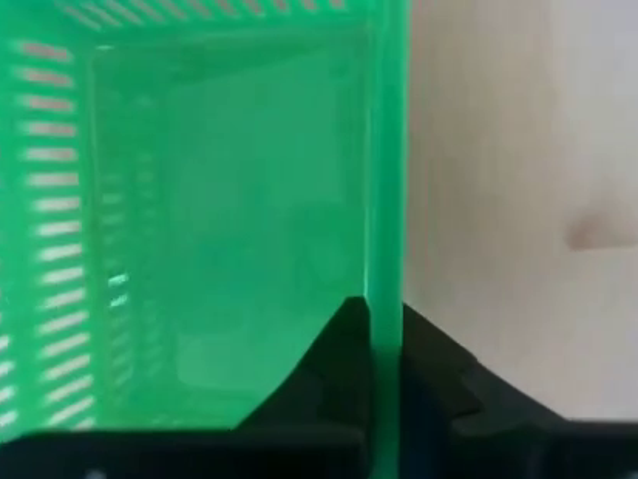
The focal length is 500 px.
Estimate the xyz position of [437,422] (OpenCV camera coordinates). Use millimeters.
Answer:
(15, 24, 64)

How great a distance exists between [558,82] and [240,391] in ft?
0.455

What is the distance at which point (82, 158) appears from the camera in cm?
16.3

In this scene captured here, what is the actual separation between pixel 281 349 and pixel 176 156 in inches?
2.82

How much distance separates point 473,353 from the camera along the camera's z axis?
0.157m

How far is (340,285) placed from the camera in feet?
0.514

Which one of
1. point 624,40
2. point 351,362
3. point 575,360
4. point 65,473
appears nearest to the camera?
point 65,473

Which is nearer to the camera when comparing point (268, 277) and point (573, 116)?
point (573, 116)

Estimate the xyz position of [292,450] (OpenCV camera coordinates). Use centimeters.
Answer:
(-0.2, 1.4, 3.3)

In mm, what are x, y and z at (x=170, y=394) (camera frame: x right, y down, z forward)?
(-53, 55, 178)

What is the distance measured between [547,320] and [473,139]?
2.33 inches

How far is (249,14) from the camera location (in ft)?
0.473

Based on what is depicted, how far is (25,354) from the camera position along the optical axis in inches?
5.77

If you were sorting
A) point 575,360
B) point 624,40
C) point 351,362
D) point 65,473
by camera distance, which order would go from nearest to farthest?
point 65,473 → point 351,362 → point 624,40 → point 575,360

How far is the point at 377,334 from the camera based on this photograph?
8.0 centimetres

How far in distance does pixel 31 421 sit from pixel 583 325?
0.167 metres

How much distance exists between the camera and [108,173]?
0.547ft

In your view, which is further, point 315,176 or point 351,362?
point 315,176

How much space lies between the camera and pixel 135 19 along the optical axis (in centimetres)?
14.9

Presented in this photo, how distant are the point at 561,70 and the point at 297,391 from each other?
11.9cm

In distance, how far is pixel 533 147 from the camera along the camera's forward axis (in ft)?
0.461

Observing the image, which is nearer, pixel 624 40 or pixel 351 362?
pixel 351 362
